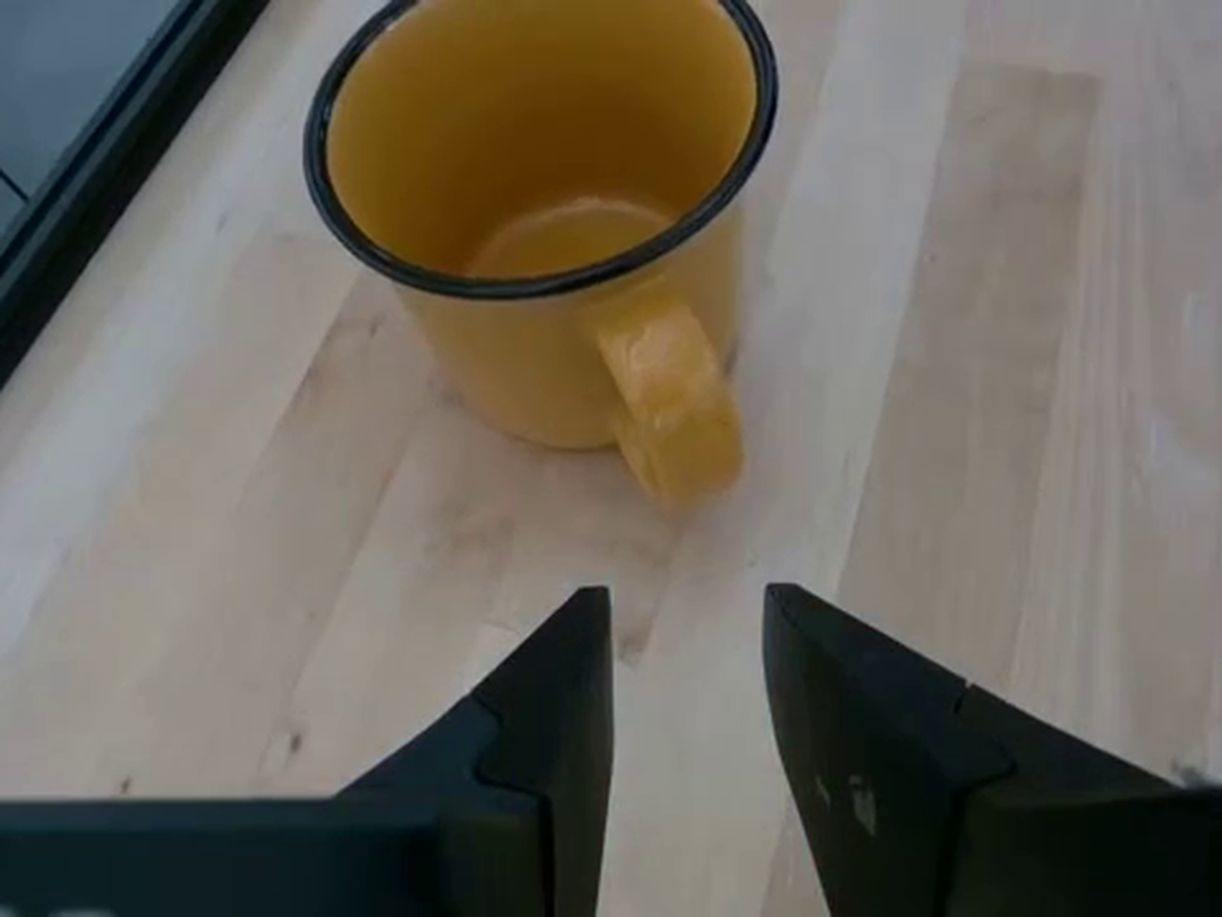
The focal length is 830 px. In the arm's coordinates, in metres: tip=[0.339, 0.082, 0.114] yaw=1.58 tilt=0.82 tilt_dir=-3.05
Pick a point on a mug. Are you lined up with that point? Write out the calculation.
Mug: at (546, 207)
Going straight down, the gripper lands at: (690, 746)
Offset right in the picture ≈ -0.040 m
Offset up in the picture ≈ 0.175 m
Picture right, in the arm's axes = (cos(yaw), sin(yaw)) = (cos(1.58), sin(1.58)) = (-0.009, 1.000)
Picture up, in the arm's axes = (-sin(yaw), cos(yaw)) = (-1.000, -0.009)
Move = offset right × picture right + offset up × picture up = -0.040 × (-0.009, 1.000) + 0.175 × (-1.000, -0.009) = (-0.175, -0.042) m
New position = tip + move = (0.339, 0.082) + (-0.175, -0.042) = (0.164, 0.040) m
Distance to move = √((-0.175)² + (-0.042)²) = 0.180 m
Lined up (within 0.02 m)? 0.180 ≥ 0.02, so no
